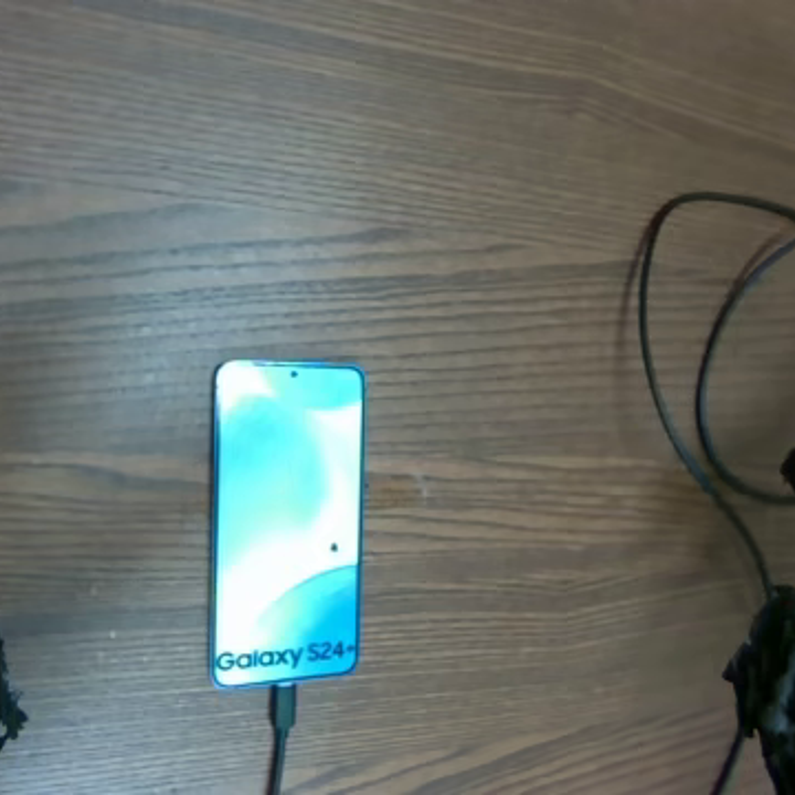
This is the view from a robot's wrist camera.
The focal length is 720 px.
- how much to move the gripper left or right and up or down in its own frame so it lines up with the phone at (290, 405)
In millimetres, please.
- left by 32 millimetres; down by 85 millimetres
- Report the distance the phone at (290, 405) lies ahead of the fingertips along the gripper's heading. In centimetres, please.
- roughly 24.5 centimetres
